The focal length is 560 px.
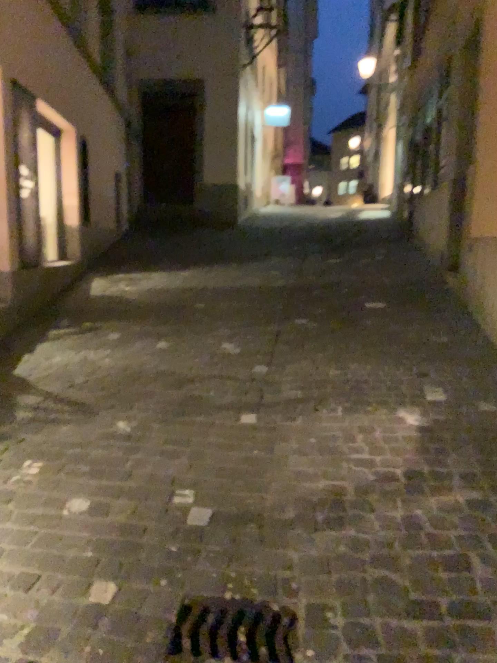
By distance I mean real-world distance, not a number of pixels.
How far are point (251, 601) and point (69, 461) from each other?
1.12 m

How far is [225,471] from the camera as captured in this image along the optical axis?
246 cm

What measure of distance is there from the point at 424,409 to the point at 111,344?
7.28 ft

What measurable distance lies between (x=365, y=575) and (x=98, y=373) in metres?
2.19

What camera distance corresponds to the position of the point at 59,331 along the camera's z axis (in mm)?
4273

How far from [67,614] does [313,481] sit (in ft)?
3.60

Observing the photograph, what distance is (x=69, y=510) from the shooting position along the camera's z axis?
214 cm

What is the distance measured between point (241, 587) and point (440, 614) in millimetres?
614

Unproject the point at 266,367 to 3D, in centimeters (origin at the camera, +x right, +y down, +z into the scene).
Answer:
(13, 29, 365)

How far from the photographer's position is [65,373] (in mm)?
3469

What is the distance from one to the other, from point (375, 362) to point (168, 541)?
2.11 meters

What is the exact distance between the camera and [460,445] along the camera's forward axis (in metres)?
2.60

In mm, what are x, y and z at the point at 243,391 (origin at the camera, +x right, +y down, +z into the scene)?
(-25, 397, 3305)

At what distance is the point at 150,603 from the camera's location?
172cm

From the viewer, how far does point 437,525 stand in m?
2.04

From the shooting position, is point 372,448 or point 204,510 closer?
point 204,510

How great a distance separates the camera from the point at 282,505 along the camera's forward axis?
2.21 m

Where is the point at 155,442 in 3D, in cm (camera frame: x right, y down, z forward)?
(-44, 57, 268)

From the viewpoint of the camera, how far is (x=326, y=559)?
74.7 inches
